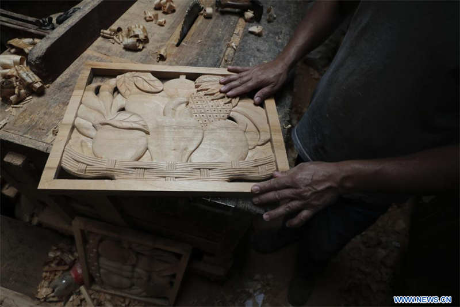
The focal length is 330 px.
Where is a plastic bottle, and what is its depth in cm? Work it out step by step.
Location: (68, 281)
Edges: (54, 294), (81, 269)
Apparent size = √((81 − 54)² + (294 − 269)²) = 37 px
Actual size ≈ 14.0 cm
Depth = focal length × actual size ÷ apparent size = 330 × 14.0 ÷ 37 = 124.9 cm
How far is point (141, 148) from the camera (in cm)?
80.0
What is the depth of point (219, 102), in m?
0.922
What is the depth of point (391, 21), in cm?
70.7
